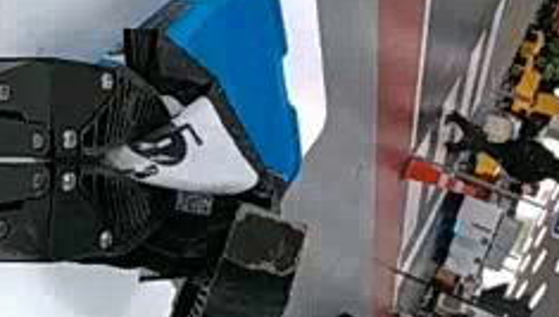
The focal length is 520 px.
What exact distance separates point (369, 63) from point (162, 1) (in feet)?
9.633

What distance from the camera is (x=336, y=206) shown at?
3768 millimetres

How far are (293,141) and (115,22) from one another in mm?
276

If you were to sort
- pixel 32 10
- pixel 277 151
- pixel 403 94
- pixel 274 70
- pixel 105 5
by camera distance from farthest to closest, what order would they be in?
pixel 403 94
pixel 277 151
pixel 274 70
pixel 105 5
pixel 32 10

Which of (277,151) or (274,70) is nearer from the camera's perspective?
(274,70)

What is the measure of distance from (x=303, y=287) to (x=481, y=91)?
202.07 inches

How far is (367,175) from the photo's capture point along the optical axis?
163.20 inches

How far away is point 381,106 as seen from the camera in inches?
150.41

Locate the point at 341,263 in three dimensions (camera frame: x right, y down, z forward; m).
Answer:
(0.543, 0.908, 4.431)

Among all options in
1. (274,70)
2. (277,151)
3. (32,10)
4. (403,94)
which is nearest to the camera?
(32,10)

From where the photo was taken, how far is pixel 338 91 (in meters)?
3.048

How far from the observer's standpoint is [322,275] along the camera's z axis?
4.126 m

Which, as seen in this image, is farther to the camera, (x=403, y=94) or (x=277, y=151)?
(x=403, y=94)

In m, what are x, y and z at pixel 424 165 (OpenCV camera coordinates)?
(1.437, 0.070, 4.972)

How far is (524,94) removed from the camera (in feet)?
29.404

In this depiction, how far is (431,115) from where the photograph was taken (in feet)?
17.619

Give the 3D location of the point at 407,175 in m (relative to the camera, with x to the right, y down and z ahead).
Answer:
(1.292, 0.166, 5.061)

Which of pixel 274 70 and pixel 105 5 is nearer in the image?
pixel 105 5

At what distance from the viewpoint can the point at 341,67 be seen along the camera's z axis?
2.938m

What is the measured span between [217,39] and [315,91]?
1.063 ft

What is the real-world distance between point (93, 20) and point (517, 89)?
384.97 inches

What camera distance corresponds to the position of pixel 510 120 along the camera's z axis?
27.872 feet

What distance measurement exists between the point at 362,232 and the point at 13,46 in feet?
14.619
